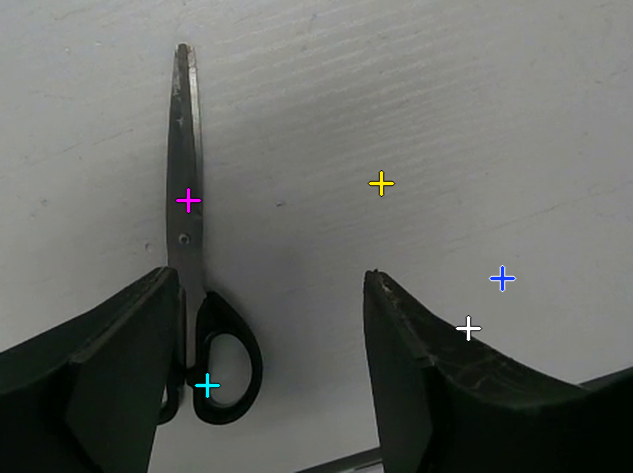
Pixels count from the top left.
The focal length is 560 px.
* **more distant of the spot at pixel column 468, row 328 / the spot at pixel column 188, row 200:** spot at pixel column 468, row 328
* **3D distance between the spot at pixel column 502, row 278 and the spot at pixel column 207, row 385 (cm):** 13.4
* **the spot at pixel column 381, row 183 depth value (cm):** 21.6
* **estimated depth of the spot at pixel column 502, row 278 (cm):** 23.9
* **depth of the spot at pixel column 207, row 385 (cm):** 24.0
